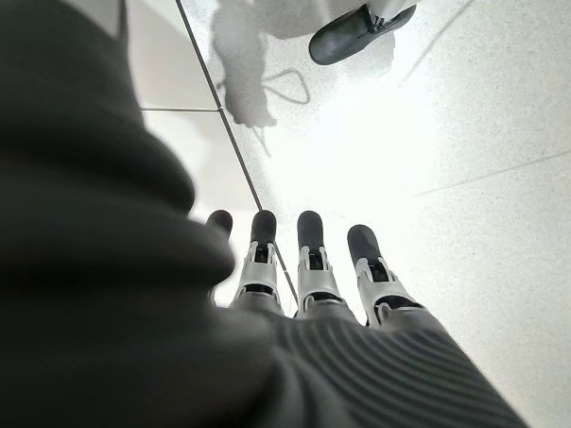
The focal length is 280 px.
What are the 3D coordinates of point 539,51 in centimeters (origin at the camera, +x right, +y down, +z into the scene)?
(41.8, -26.9, 49.6)

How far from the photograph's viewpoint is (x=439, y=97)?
1.749ft

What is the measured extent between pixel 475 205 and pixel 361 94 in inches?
12.25

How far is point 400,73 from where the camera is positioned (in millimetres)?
526

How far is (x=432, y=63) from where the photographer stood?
1.697 ft

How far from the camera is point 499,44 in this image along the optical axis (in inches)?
19.64

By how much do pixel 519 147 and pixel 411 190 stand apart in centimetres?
19.0

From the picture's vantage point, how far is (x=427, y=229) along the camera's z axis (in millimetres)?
613

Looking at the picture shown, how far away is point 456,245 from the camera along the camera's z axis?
61.8 cm

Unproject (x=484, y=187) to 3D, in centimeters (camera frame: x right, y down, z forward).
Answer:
(37.7, -5.1, 57.6)

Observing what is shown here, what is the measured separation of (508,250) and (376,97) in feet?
1.34

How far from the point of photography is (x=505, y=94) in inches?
20.58

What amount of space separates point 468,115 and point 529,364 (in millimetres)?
591

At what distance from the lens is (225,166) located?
18.35 inches

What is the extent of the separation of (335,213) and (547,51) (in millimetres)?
440

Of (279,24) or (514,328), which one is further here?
(514,328)

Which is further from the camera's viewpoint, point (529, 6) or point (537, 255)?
point (537, 255)

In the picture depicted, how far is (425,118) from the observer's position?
54.6 centimetres

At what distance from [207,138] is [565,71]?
1.987 feet

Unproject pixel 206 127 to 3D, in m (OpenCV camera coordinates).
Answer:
(-0.125, -0.138, 0.436)

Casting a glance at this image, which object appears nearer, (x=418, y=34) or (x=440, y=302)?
(x=418, y=34)
